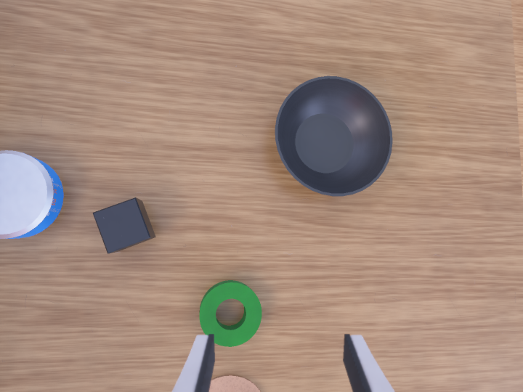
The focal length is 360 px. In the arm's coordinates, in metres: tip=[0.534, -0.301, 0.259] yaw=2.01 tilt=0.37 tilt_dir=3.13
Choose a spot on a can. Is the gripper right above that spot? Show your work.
Can: pixel (27, 195)
Where the gripper would land: (229, 274)
Gap right in the picture ≈ -0.196 m
Gap up in the picture ≈ 0.080 m
Picture right, in the arm's axes = (cos(yaw), sin(yaw)) = (cos(2.01), sin(2.01)) = (-0.425, 0.905)
Picture up, in the arm's axes = (-sin(yaw), cos(yaw)) = (-0.905, -0.425)
Move = gap right · picture right + gap up · picture up = -0.196 · (-0.425, 0.905) + 0.080 · (-0.905, -0.425) = (0.011, -0.211) m
Goal = tip + move = (0.534, -0.301) + (0.011, -0.211) = (0.545, -0.512) m
Distance to move = √(0.011² + (-0.211)²) = 0.211 m
Lined up (within 0.02 m)? 0.211 ≥ 0.02, so no
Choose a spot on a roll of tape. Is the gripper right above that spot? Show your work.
Roll of tape: pixel (238, 329)
Where the gripper would land: (229, 274)
Gap right in the picture ≈ 0.008 m
Gap up in the picture ≈ -0.055 m
Picture right, in the arm's axes = (cos(yaw), sin(yaw)) = (cos(2.01), sin(2.01)) = (-0.425, 0.905)
Picture up, in the arm's axes = (-sin(yaw), cos(yaw)) = (-0.905, -0.425)
Move = gap right · picture right + gap up · picture up = 0.008 · (-0.425, 0.905) + (-0.055) · (-0.905, -0.425) = (0.046, 0.031) m
Goal = tip + move = (0.534, -0.301) + (0.046, 0.031) = (0.580, -0.270) m
Distance to move = √(0.046² + 0.031²) = 0.055 m
Lined up (within 0.02 m)? 0.055 ≥ 0.02, so no
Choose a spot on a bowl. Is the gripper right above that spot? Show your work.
Bowl: pixel (333, 136)
Where the gripper would land: (229, 274)
Gap right in the picture ≈ 0.124 m
Gap up in the picture ≈ 0.162 m
Picture right, in the arm's axes = (cos(yaw), sin(yaw)) = (cos(2.01), sin(2.01)) = (-0.425, 0.905)
Picture up, in the arm's axes = (-sin(yaw), cos(yaw)) = (-0.905, -0.425)
Move = gap right · picture right + gap up · picture up = 0.124 · (-0.425, 0.905) + 0.162 · (-0.905, -0.425) = (-0.199, 0.043) m
Goal = tip + move = (0.534, -0.301) + (-0.199, 0.043) = (0.335, -0.258) m
Distance to move = √((-0.199)² + 0.043²) = 0.204 m
Lined up (within 0.02 m)? 0.204 ≥ 0.02, so no
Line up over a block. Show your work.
Block: pixel (123, 225)
Where the gripper would land: (229, 274)
Gap right in the picture ≈ -0.106 m
Gap up in the picture ≈ 0.053 m
Picture right, in the arm's axes = (cos(yaw), sin(yaw)) = (cos(2.01), sin(2.01)) = (-0.425, 0.905)
Picture up, in the arm's axes = (-sin(yaw), cos(yaw)) = (-0.905, -0.425)
Move = gap right · picture right + gap up · picture up = -0.106 · (-0.425, 0.905) + 0.053 · (-0.905, -0.425) = (-0.003, -0.118) m
Goal = tip + move = (0.534, -0.301) + (-0.003, -0.118) = (0.531, -0.419) m
Distance to move = √((-0.003)² + (-0.118)²) = 0.118 m
Lined up to begin with (within 0.02 m)? 0.118 ≥ 0.02, so no
